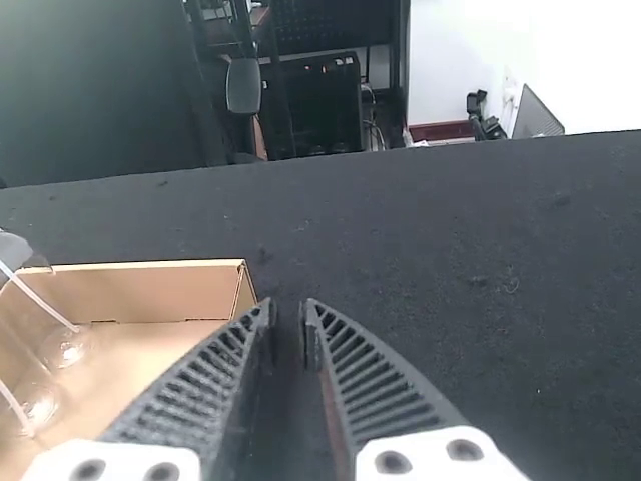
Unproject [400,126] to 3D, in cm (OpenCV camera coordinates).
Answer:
(36.6, -46.1, 193.0)

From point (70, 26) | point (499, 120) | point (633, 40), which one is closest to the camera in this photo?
point (70, 26)

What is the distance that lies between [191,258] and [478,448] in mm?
300

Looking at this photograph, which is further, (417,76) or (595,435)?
(417,76)

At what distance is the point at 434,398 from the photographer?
3.64 inches

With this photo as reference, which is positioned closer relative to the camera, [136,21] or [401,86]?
[136,21]

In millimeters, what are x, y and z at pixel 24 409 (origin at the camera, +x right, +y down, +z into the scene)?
(-173, 104, 272)

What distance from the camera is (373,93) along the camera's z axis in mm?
1908

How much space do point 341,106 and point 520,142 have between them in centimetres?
140.0

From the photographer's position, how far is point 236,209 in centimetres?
38.7

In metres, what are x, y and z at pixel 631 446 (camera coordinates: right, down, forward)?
(0.148, 0.098, 0.211)

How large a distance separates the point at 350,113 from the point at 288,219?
146.2 cm

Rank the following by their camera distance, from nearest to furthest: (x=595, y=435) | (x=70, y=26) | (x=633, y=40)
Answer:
(x=595, y=435)
(x=70, y=26)
(x=633, y=40)

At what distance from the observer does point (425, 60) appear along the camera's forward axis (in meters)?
1.763

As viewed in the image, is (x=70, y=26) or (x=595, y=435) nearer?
(x=595, y=435)

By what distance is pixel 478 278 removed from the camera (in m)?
0.295

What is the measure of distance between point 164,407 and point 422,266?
9.50 inches

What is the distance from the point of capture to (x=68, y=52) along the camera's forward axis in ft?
1.952

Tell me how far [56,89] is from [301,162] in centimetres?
41.2

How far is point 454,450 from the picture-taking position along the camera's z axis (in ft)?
0.259

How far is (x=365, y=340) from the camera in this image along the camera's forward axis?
113 mm

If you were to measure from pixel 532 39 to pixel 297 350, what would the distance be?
1.266m

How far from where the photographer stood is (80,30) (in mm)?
582
